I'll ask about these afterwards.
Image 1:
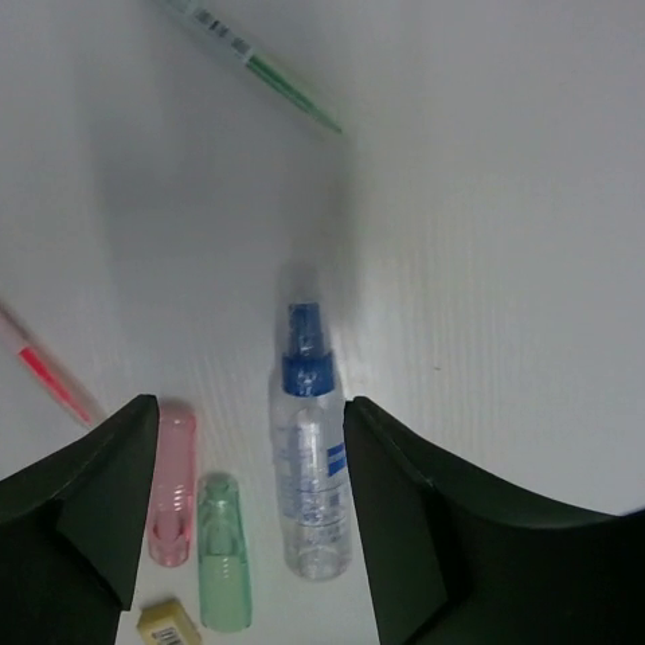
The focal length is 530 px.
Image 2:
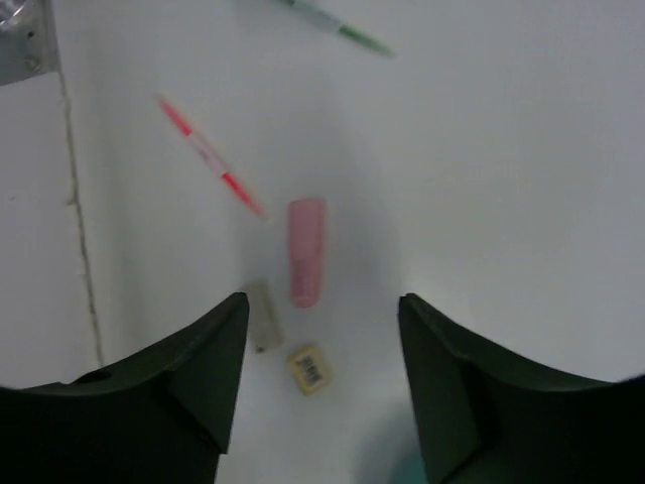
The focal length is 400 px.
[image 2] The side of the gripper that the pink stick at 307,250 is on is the left.
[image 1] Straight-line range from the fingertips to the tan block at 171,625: 7.4 inches.
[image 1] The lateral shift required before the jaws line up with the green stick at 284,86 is 0.5 inches right.
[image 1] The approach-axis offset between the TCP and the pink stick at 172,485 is 1.1 inches.
